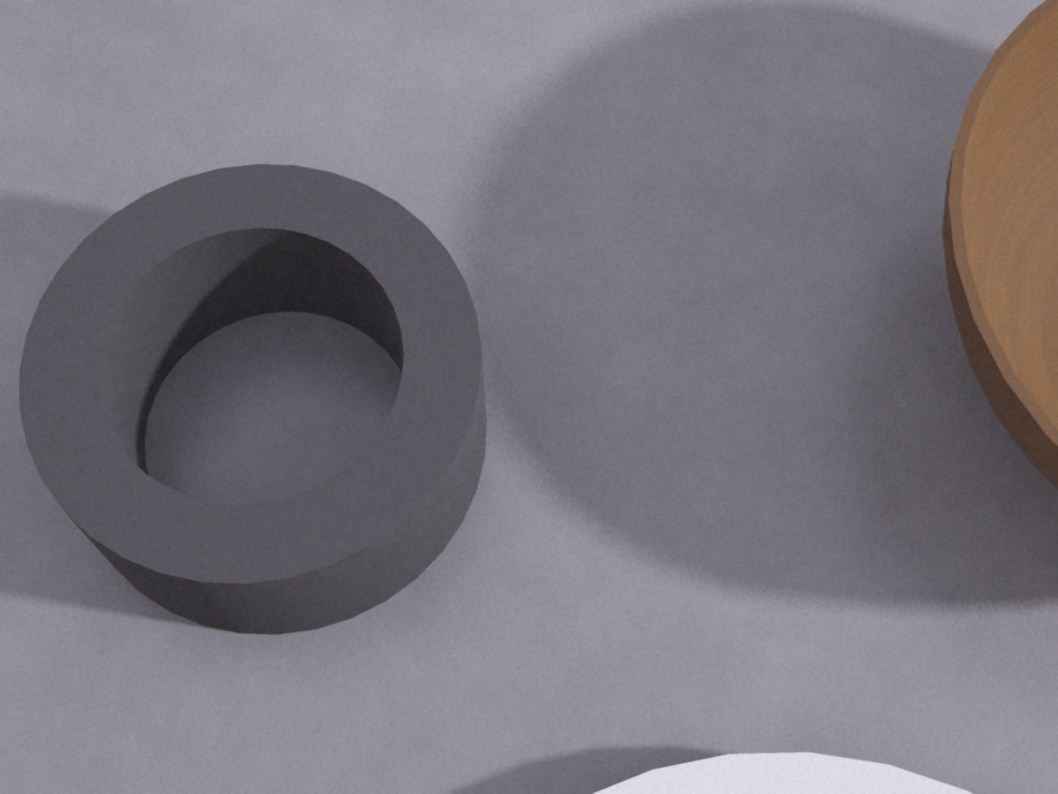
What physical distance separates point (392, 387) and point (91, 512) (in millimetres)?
98

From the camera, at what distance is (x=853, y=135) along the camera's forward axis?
17.55 inches

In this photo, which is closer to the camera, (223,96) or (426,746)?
(426,746)

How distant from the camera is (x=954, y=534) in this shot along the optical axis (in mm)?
395

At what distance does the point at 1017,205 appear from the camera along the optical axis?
41.0 cm

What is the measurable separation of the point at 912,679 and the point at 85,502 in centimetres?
21.4

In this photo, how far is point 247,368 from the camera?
414mm

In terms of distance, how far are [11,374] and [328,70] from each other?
0.134 m

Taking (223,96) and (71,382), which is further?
(223,96)

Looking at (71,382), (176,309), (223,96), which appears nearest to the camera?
(71,382)

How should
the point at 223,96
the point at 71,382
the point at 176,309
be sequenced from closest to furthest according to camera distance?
the point at 71,382 → the point at 176,309 → the point at 223,96

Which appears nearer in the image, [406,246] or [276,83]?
[406,246]

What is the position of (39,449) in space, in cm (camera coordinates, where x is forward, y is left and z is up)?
(35.2, 11.9, -1.3)

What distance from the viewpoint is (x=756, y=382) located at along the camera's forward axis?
412 mm

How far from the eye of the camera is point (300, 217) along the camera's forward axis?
37.8cm

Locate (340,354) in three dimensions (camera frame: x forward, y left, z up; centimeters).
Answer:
(41.6, 5.4, 1.2)

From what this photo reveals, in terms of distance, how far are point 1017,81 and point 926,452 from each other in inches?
4.07

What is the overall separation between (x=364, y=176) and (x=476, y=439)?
0.353 feet

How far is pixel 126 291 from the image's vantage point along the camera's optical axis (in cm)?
37.0

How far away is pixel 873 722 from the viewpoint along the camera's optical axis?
37.4 cm

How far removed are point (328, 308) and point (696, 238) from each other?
110mm

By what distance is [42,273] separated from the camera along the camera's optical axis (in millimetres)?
426

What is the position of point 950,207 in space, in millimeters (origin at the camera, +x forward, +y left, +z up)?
(354, -103, 46)
